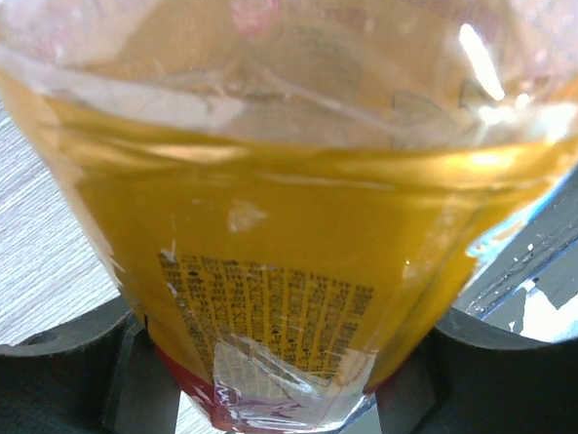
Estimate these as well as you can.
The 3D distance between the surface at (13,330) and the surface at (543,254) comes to 16.1 inches.
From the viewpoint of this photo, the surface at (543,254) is 12.9 inches away.
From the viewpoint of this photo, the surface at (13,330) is 9.5 inches away.
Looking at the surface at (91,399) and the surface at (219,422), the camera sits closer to the surface at (91,399).
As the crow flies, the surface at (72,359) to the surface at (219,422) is 2.4 inches.
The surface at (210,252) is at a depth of 2.2 inches.
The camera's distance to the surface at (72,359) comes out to 2.5 inches.
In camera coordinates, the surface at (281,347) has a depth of 2.8 inches.
